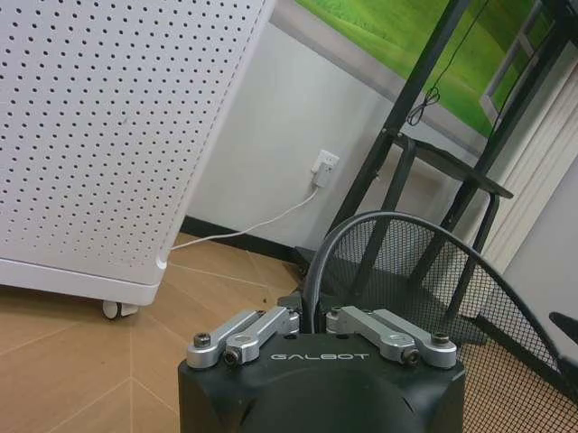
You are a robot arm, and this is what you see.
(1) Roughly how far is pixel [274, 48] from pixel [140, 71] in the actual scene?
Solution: ~25.3 inches
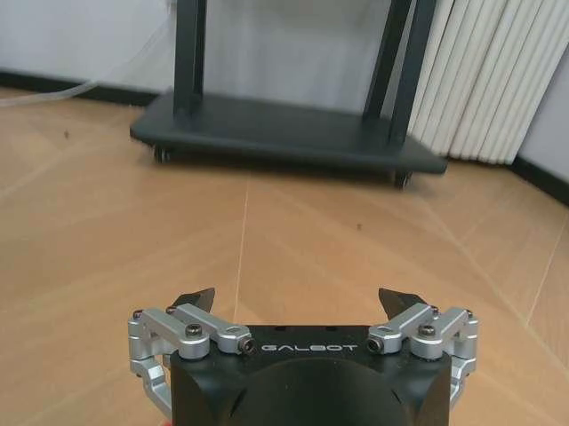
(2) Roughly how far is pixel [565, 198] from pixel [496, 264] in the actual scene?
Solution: ~19.5 inches
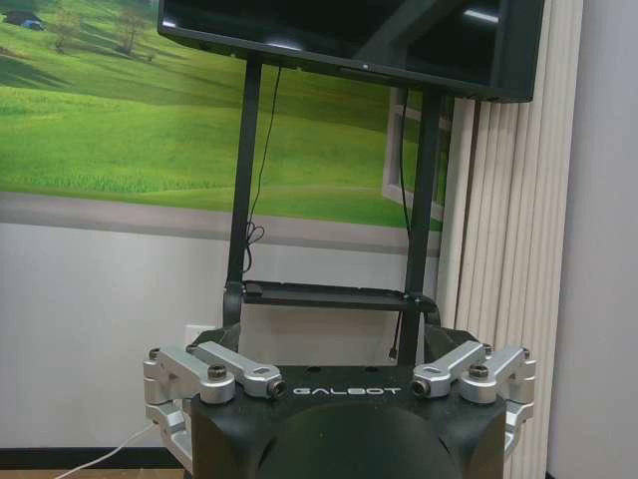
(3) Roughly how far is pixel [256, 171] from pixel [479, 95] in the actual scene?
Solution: ~25.2 inches
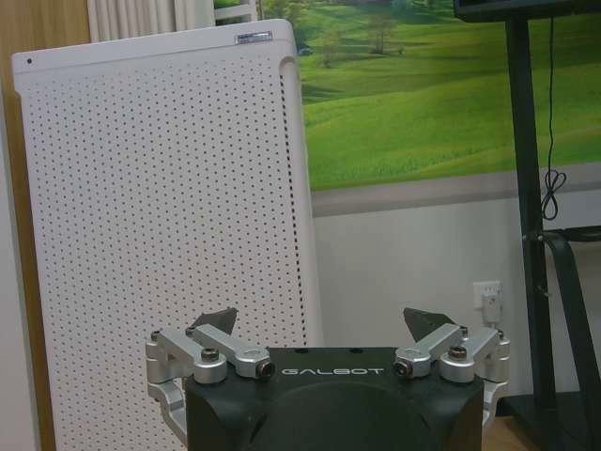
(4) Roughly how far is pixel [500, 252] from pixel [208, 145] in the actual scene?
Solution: ~37.2 inches
